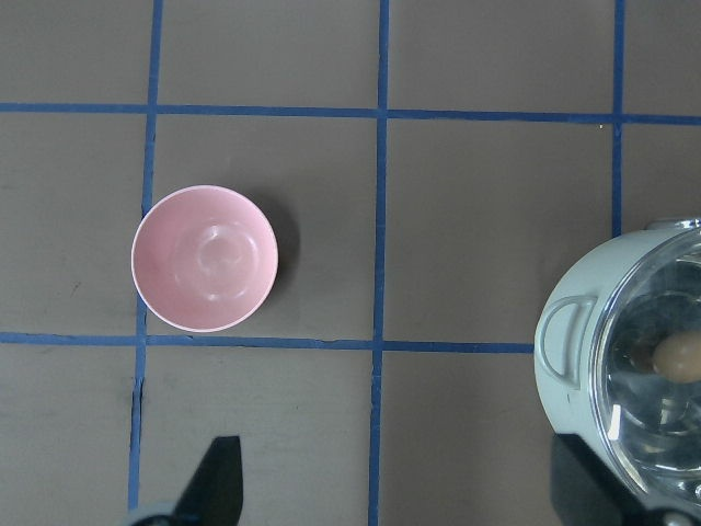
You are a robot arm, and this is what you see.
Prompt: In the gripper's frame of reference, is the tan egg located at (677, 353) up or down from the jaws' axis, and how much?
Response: The TCP, moving up or down in the gripper's frame to center on the tan egg located at (677, 353), needs to go 1.9 inches down.

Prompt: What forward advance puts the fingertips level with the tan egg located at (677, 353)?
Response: The along-axis distance from the fingertips to the tan egg located at (677, 353) works out to 10.6 inches.

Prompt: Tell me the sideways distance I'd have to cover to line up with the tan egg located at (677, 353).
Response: Centering the tool tip on the tan egg located at (677, 353) calls for a sideways translation of 10.4 inches to the right.

